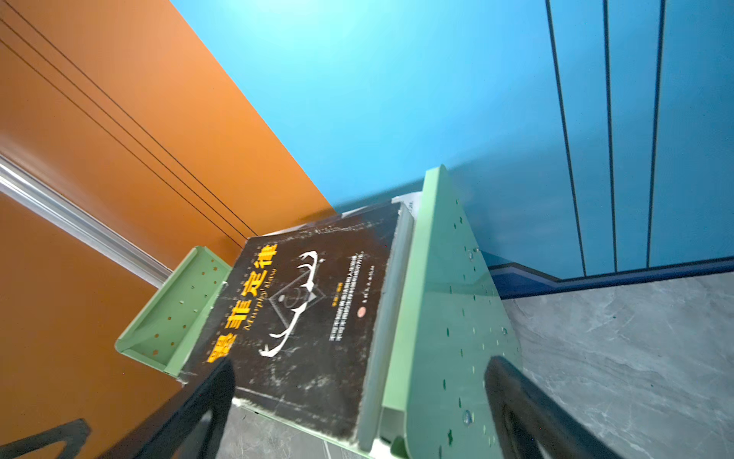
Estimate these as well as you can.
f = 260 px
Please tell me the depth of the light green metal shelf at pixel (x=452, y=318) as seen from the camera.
Approx. 181 millimetres.

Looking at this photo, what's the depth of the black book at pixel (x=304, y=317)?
Approx. 190 millimetres.

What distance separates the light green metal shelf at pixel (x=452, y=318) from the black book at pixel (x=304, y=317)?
Approx. 106 millimetres.

